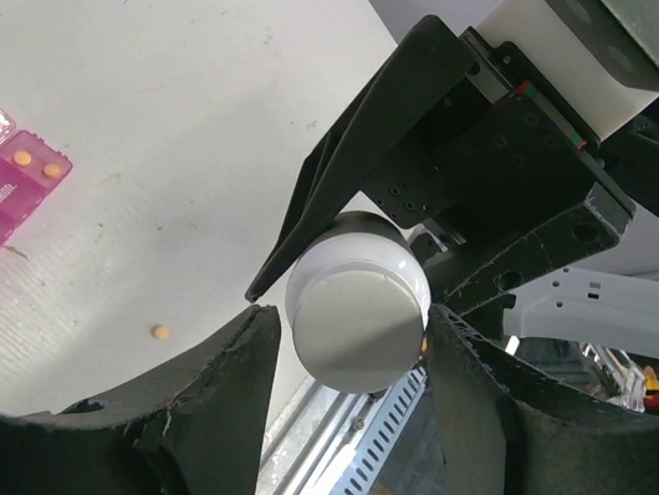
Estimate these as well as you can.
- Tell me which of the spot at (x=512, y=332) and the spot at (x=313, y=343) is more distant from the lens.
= spot at (x=512, y=332)
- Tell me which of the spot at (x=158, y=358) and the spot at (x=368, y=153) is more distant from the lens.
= spot at (x=158, y=358)
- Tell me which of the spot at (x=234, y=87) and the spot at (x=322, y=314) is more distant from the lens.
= spot at (x=234, y=87)
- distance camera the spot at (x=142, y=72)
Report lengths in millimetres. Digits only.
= 413
